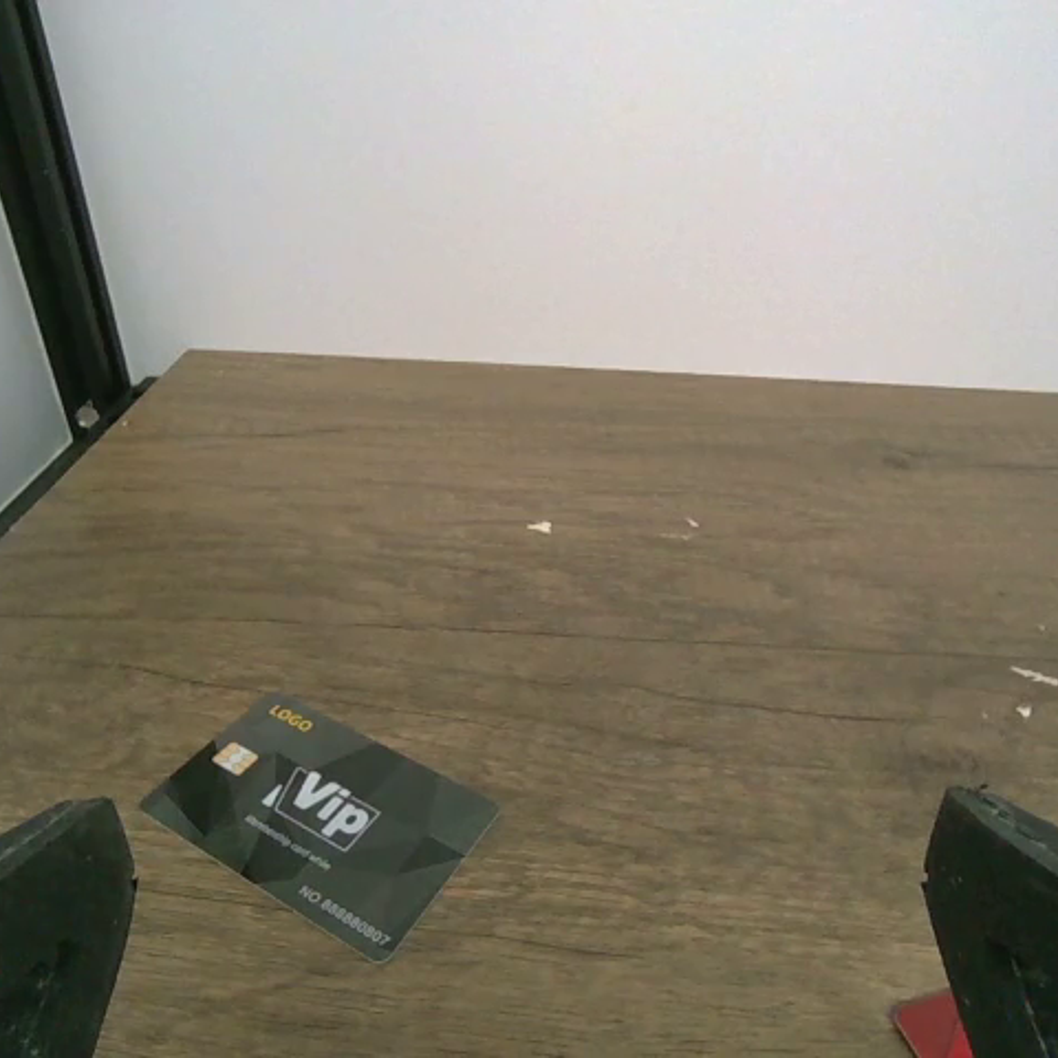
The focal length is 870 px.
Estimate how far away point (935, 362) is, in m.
0.474
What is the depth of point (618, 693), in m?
0.278
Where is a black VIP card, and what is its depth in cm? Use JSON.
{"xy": [344, 827], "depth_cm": 23.3}
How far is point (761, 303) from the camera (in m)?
0.462
